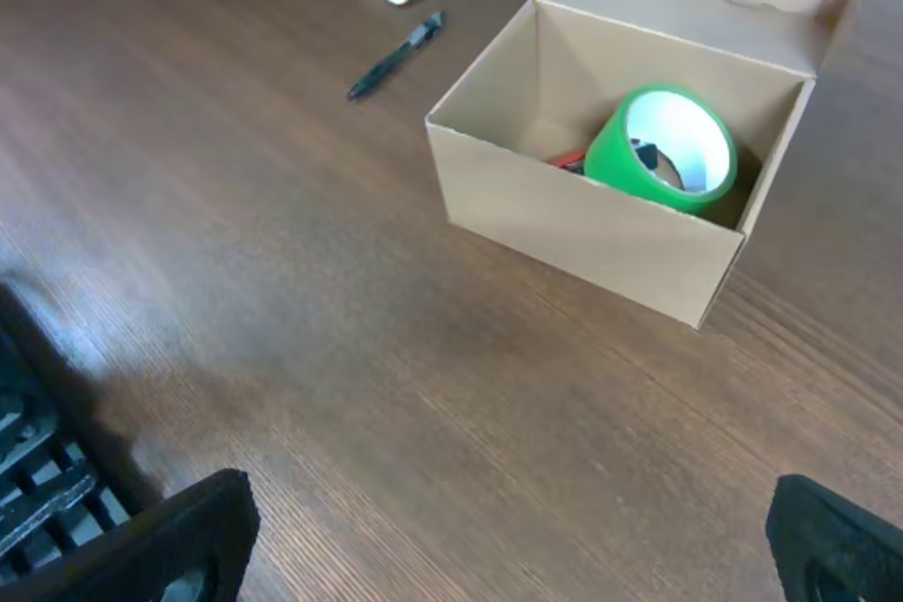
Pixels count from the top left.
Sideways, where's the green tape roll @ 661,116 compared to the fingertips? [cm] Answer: Right 10 cm
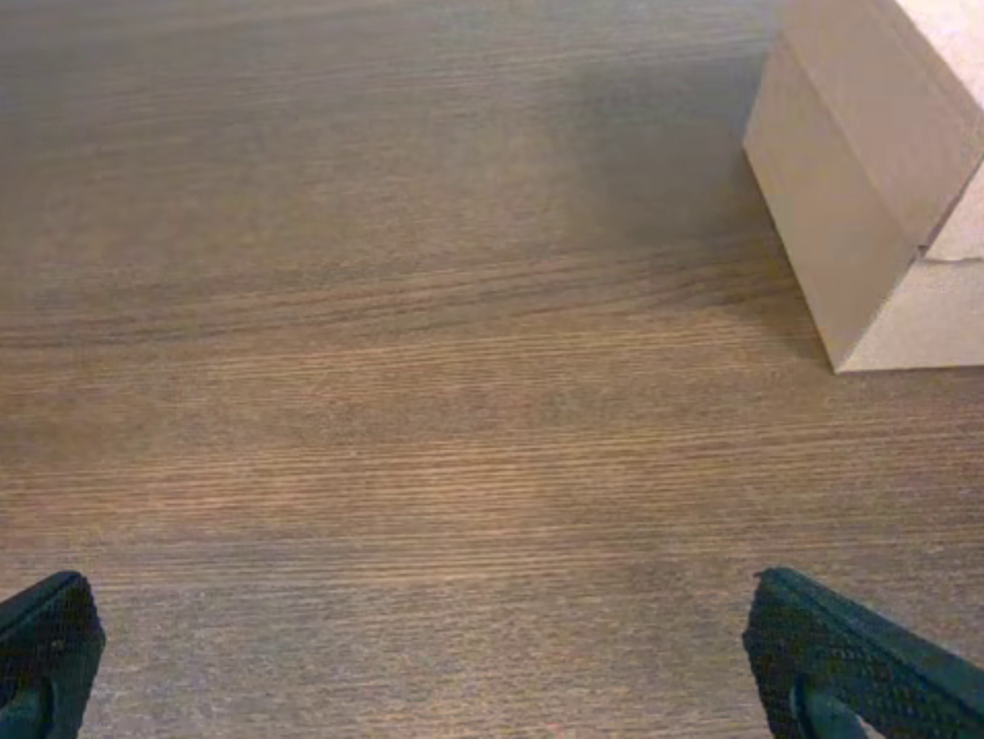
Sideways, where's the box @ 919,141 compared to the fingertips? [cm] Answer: Right 14 cm
